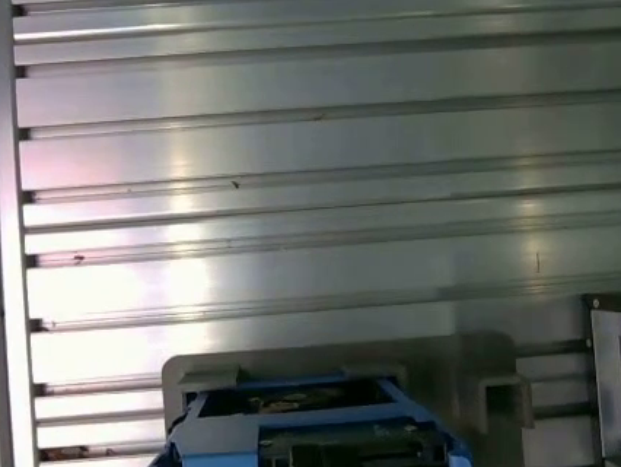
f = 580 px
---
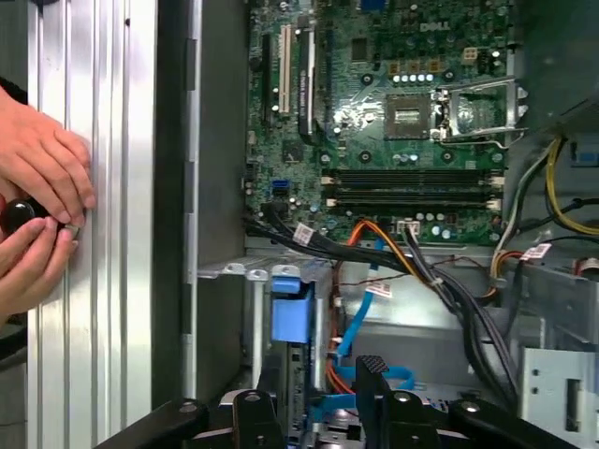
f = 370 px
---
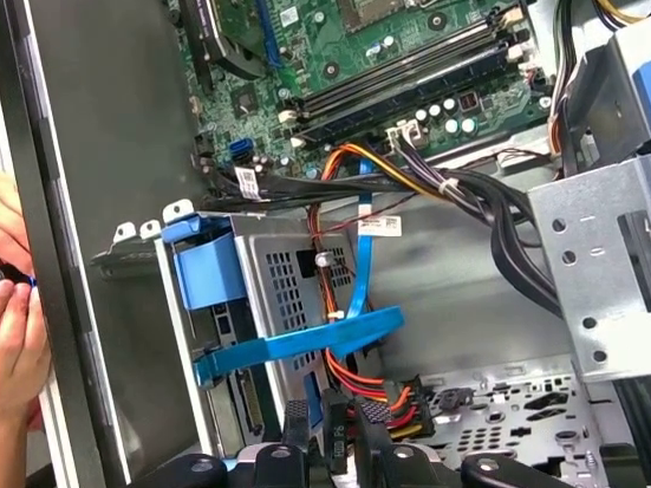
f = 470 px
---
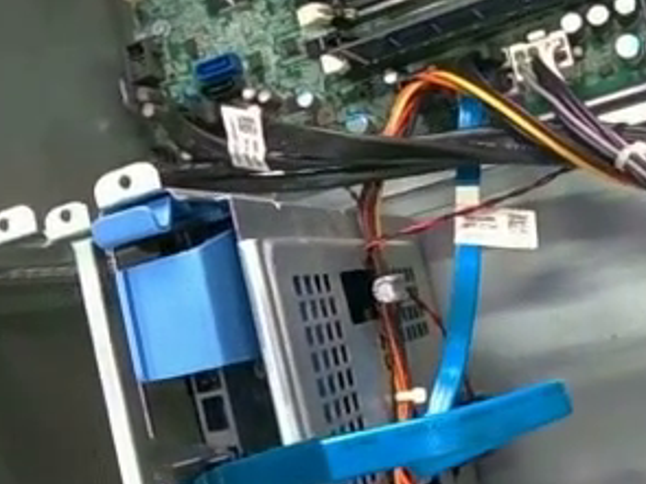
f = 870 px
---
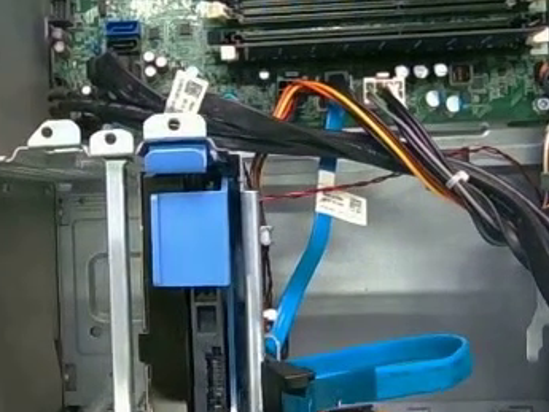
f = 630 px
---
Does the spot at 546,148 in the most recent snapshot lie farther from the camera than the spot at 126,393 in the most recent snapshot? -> yes
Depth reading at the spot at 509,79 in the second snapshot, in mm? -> The estimated depth of the spot at 509,79 in the second snapshot from the camera is 316 millimetres.
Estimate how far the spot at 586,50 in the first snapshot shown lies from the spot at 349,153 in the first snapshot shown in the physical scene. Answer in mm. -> The actual distance between the spot at 349,153 in the first snapshot shown and the spot at 586,50 in the first snapshot shown is close to 169 millimetres.
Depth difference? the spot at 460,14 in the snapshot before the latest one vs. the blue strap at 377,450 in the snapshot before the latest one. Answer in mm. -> Relative to the camera, the spot at 460,14 in the snapshot before the latest one is deeper than the blue strap at 377,450 in the snapshot before the latest one by 134 millimetres.
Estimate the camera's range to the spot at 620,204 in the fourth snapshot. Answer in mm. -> Relative to the camera, the spot at 620,204 in the fourth snapshot sits at a depth of 309 millimetres.
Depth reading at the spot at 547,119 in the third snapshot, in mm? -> The z-distance from the camera to the spot at 547,119 in the third snapshot is 268 millimetres.
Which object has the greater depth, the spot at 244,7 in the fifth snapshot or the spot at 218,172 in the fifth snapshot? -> Of the spot at 244,7 in the fifth snapshot and the spot at 218,172 in the fifth snapshot, the one sitting further away is the spot at 244,7 in the fifth snapshot.
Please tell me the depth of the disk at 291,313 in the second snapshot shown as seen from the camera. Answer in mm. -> The camera is separated from the disk at 291,313 in the second snapshot shown by 233 millimetres.
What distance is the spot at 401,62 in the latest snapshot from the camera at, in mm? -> The distance between the camera and the spot at 401,62 in the latest snapshot comes out to 316 millimetres.
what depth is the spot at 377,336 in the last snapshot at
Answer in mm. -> From the look of it, the spot at 377,336 in the last snapshot is 340 millimetres from the camera.
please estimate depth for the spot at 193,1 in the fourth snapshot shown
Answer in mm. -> From the lens, the spot at 193,1 in the fourth snapshot shown is about 356 millimetres away.
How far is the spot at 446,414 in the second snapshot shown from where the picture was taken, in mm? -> The camera is separated from the spot at 446,414 in the second snapshot shown by 111 millimetres.
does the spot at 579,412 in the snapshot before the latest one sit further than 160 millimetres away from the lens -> yes
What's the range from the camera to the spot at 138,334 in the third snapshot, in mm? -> Looking through the camera, the spot at 138,334 in the third snapshot is about 268 millimetres away.
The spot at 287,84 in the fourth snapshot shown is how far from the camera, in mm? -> The camera is separated from the spot at 287,84 in the fourth snapshot shown by 339 millimetres.
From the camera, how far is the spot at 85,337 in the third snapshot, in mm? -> The spot at 85,337 in the third snapshot has a depth from the camera of 218 millimetres.
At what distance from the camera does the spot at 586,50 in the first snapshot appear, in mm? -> The depth of the spot at 586,50 in the first snapshot is 382 millimetres.
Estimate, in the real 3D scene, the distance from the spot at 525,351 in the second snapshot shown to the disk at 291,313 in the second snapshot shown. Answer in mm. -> The spot at 525,351 in the second snapshot shown and the disk at 291,313 in the second snapshot shown are 133 millimetres apart.
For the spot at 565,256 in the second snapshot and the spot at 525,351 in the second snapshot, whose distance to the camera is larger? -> Comparing the spot at 525,351 in the second snapshot and the spot at 565,256 in the second snapshot, the more distant object is the spot at 565,256 in the second snapshot.
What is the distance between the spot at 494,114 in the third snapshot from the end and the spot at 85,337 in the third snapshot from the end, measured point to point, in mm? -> Going straight from the spot at 494,114 in the third snapshot from the end to the spot at 85,337 in the third snapshot from the end covers 260 millimetres.
